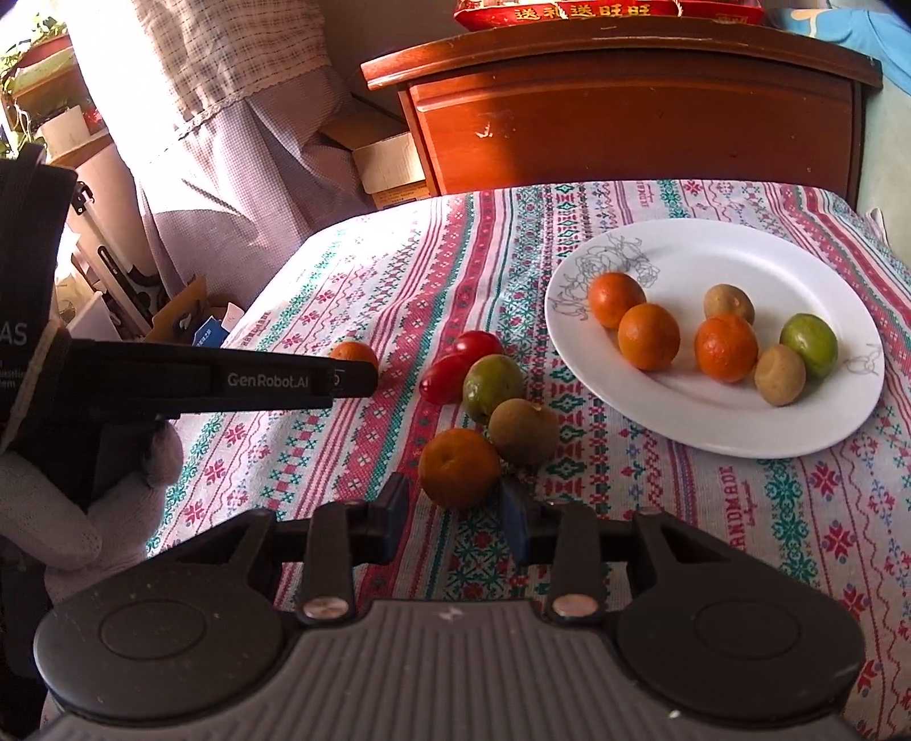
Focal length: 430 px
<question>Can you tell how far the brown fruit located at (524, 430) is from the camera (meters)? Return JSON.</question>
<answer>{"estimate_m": 0.163}</answer>
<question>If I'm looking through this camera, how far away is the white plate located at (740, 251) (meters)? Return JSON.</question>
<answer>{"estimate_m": 0.229}</answer>
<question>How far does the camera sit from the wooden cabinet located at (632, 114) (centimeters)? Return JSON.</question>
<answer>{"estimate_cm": 28.4}</answer>
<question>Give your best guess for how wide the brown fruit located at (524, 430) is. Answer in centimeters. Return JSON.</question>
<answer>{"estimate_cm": 2.9}</answer>
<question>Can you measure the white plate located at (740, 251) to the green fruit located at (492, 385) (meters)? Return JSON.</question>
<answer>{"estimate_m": 0.204}</answer>
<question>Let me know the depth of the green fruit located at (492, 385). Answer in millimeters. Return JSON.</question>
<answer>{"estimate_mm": 187}</answer>
